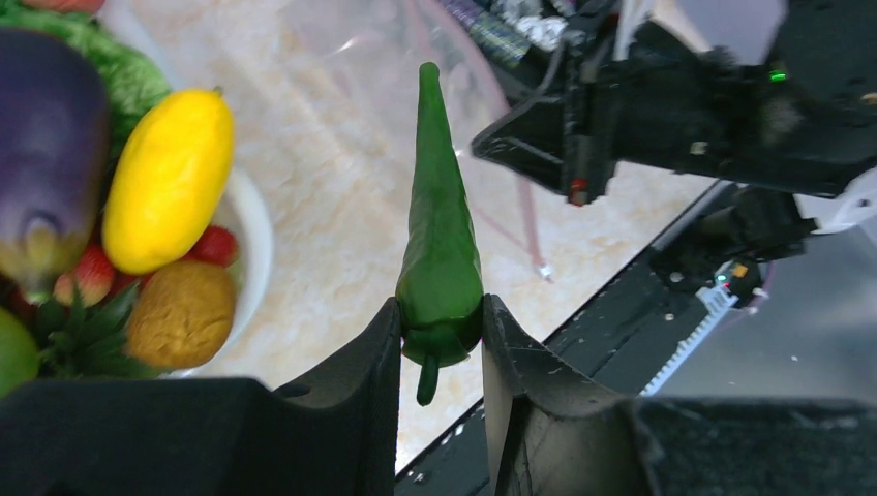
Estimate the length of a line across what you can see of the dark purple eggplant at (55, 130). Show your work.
Actual size: about 12.8 cm
Endpoints: (55, 37), (55, 281)
Apparent size = 281 - 37 = 244 px
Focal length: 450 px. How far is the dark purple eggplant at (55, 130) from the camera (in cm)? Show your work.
Distance from the camera = focal length * actual size / apparent size = 450 * 12.8 / 244 = 23.6 cm
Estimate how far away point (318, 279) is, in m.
0.455
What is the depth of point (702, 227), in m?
0.569
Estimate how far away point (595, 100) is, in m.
0.216
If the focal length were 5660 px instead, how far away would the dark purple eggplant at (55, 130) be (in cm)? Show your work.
Distance from the camera = focal length * actual size / apparent size = 5660 * 12.8 / 244 = 296.9 cm
